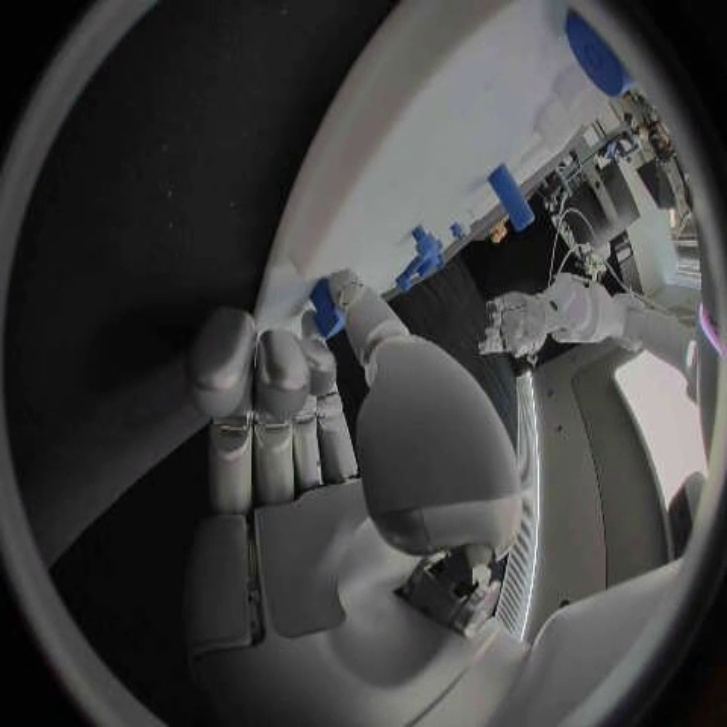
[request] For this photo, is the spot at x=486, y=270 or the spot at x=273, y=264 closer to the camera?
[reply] The spot at x=273, y=264
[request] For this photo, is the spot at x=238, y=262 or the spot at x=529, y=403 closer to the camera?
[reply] The spot at x=238, y=262
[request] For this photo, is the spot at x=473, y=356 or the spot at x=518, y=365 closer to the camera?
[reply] The spot at x=473, y=356
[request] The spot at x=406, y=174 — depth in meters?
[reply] About 0.06 metres
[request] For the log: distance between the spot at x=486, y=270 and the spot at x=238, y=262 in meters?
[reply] About 3.15 metres
